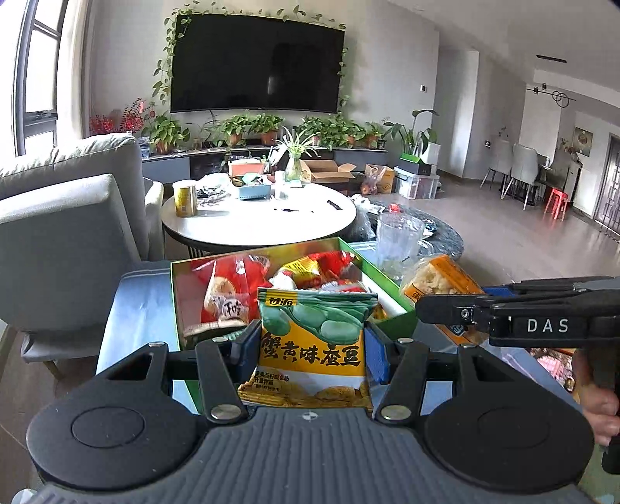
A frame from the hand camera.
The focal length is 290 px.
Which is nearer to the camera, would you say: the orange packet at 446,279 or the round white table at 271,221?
The orange packet.
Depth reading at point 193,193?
926 mm.
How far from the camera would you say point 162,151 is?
2022 mm.
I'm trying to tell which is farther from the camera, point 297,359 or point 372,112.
Point 372,112.
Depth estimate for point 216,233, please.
843 mm.
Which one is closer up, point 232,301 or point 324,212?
Point 232,301.
